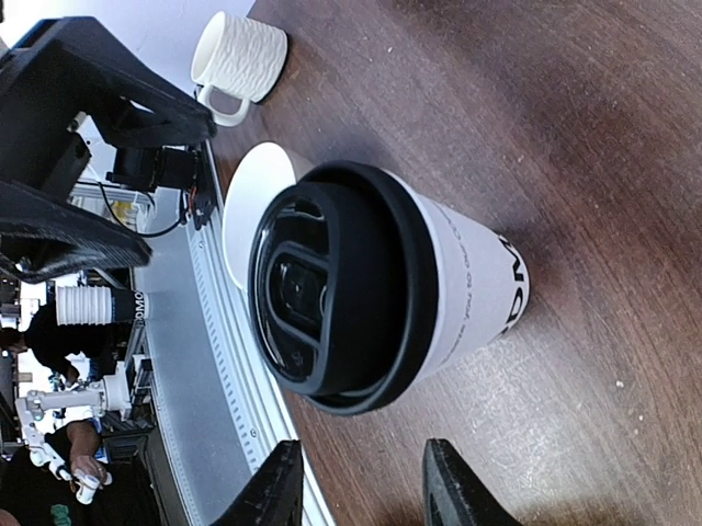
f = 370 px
Operator: Point (565, 444) is less than 10 centimetres from camera, true?
Robot: No.
Operator: checking depth order, point (641, 344) or point (299, 72) nearer the camera?
Robot: Of point (299, 72) and point (641, 344), the one nearer the lens is point (641, 344).
Operator: From the camera's point of view, is point (603, 47) more than 7.6 centimetres away?
Robot: Yes.
